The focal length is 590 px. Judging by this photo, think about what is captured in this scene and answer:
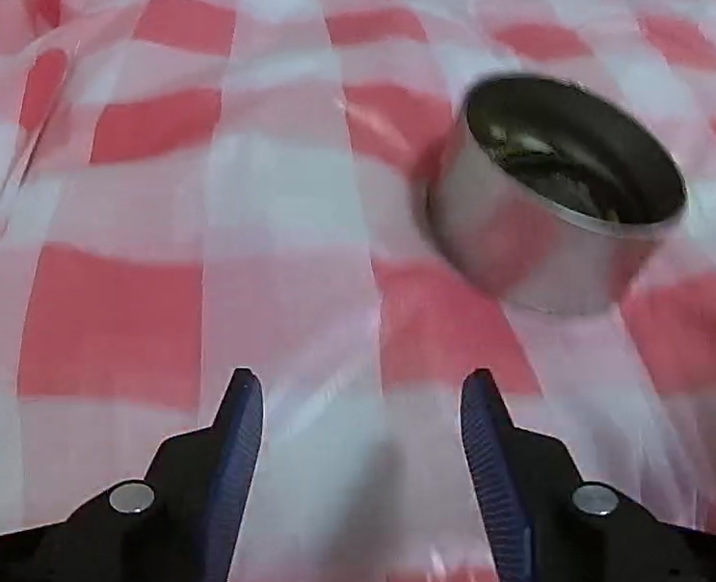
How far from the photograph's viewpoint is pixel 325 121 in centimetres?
24.2

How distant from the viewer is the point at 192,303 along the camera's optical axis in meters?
0.18

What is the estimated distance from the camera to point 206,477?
0.294 ft

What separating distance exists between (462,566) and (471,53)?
0.880 ft

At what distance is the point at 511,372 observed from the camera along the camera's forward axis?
187 mm

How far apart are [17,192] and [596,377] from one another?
8.63 inches

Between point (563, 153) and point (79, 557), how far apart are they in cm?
24.2

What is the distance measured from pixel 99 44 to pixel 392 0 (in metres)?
0.20

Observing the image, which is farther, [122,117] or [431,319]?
[122,117]

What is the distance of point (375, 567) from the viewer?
5.91 inches

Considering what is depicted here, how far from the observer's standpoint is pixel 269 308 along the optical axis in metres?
0.18

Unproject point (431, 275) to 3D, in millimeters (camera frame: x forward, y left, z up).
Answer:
(208, -26, 5)

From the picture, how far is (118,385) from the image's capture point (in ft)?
0.53

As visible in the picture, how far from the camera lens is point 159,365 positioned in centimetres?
16.8

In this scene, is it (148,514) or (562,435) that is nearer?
(148,514)

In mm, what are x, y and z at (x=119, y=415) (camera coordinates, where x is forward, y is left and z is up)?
(156, 67, -36)

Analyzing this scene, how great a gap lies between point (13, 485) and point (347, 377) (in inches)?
4.11

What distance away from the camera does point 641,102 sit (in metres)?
0.30

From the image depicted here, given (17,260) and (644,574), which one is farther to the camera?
(17,260)

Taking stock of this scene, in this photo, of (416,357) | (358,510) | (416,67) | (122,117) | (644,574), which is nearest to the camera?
(644,574)

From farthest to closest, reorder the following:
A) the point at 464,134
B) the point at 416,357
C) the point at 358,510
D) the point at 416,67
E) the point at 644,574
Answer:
the point at 416,67, the point at 464,134, the point at 416,357, the point at 358,510, the point at 644,574

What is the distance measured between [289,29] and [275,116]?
0.12m

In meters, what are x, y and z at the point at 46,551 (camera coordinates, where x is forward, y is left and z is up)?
(0.072, 0.045, -0.039)
